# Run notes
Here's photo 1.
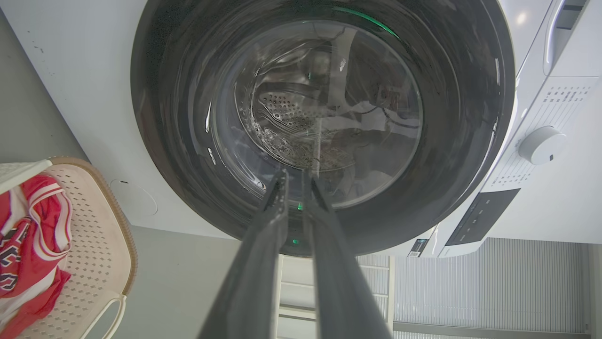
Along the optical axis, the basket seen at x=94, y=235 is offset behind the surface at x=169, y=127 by 67 mm.
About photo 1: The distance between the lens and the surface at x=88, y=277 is 430 mm.
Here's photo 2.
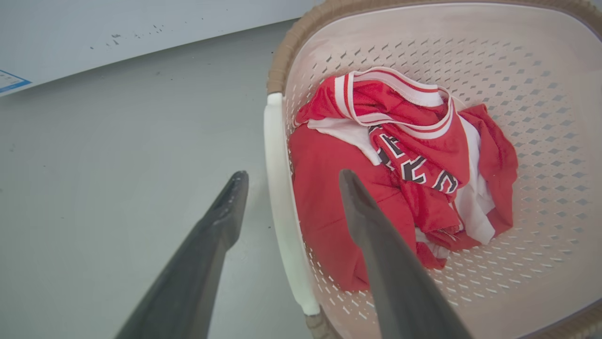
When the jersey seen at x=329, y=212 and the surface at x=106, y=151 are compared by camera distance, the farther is the surface at x=106, y=151.
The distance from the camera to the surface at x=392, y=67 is 237 mm.
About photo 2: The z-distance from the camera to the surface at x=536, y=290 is 187 mm.
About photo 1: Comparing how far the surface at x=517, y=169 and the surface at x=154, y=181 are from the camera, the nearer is the surface at x=517, y=169.
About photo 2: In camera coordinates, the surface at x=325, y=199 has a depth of 237 mm.
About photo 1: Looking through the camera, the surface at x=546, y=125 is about 329 mm away.
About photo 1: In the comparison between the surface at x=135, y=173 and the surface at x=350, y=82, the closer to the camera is the surface at x=350, y=82.
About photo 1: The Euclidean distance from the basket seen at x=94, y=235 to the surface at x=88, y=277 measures 92 mm.
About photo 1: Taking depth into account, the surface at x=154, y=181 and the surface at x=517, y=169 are 685 mm apart.
